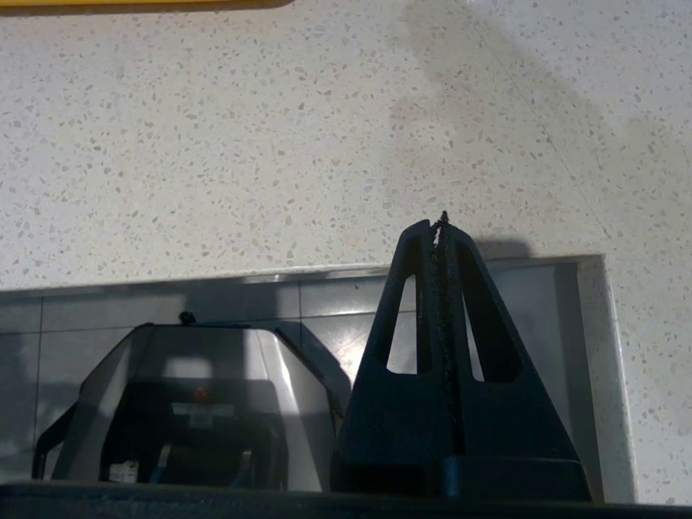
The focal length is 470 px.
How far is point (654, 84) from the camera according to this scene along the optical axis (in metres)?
0.250

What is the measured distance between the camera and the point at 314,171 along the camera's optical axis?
25.5cm

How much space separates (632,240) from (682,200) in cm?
3.7

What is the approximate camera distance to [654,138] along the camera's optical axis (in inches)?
9.61

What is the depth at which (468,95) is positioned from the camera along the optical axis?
0.847 ft

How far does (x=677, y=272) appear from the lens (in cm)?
22.9

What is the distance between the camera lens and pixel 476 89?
258mm

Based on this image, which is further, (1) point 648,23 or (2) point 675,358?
(1) point 648,23

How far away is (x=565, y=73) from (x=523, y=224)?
0.313 feet

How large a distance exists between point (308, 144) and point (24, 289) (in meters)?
0.173

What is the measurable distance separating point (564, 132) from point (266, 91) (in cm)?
17.0

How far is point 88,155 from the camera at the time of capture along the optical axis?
0.906 ft

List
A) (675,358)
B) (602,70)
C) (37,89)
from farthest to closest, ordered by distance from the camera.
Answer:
(37,89) > (602,70) > (675,358)

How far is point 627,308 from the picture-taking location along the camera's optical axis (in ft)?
0.749

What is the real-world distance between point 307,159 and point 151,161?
8.8 cm

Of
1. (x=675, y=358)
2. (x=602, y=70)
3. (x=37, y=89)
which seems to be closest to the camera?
(x=675, y=358)

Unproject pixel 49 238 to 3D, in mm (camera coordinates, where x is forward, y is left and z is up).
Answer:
(270, 162, 12)

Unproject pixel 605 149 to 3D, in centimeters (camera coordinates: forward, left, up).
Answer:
(24.6, -14.4, 6.1)

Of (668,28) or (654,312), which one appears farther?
(668,28)

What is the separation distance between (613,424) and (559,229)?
0.104 m

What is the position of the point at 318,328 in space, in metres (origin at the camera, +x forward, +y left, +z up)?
(1.072, 0.061, -0.158)

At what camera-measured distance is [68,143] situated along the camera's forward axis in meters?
0.279

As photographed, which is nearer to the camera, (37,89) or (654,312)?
(654,312)
